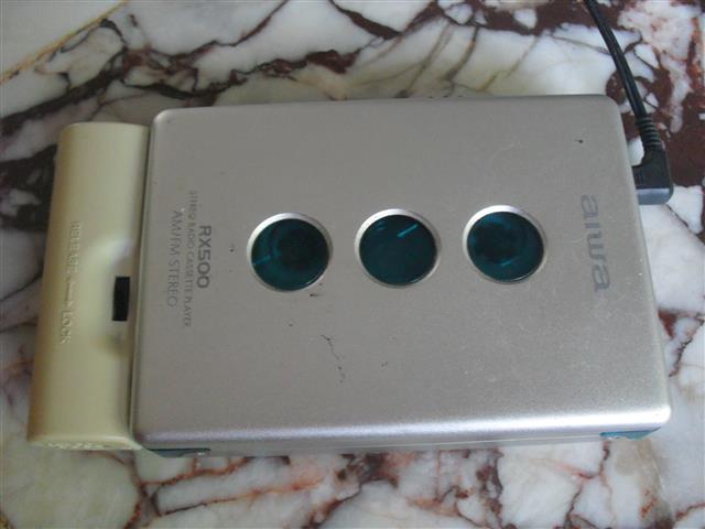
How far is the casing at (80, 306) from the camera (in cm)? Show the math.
Endpoints: (92, 122), (84, 448)
Physical span ~ 7.7 cm
Span in pixels = sqrt((92 - 84)**2 + (448 - 122)**2) = 326 px
Focal length ~ 770 px
Distance from the camera = focal length * physical span / span in pixels = 770 * 7.7 / 326 = 18.2 cm
